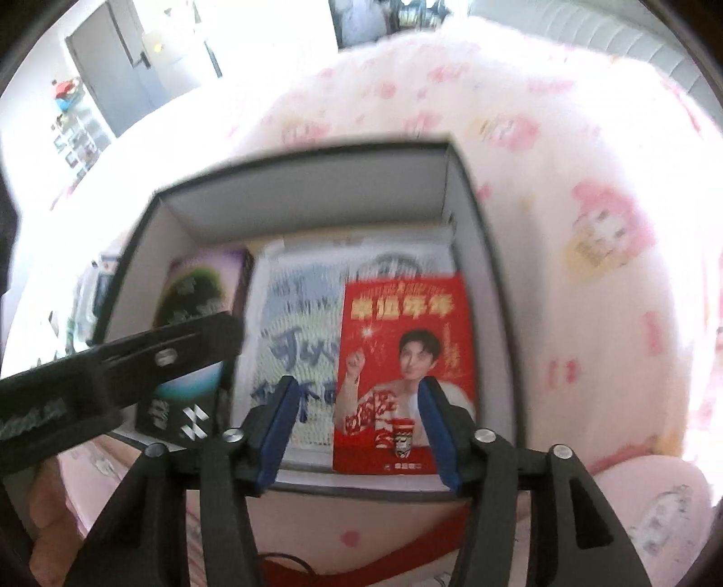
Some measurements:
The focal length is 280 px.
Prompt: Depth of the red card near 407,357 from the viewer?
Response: 17.5 cm

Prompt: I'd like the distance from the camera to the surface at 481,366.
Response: 16.2 cm

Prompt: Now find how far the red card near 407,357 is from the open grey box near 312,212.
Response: 16.4 cm

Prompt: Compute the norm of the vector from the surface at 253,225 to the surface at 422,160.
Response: 17.7 cm

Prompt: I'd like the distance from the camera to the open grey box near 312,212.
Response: 25.3 cm

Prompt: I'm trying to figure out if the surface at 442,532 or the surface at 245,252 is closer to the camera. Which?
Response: The surface at 442,532

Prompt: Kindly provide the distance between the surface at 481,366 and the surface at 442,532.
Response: 13.7 cm

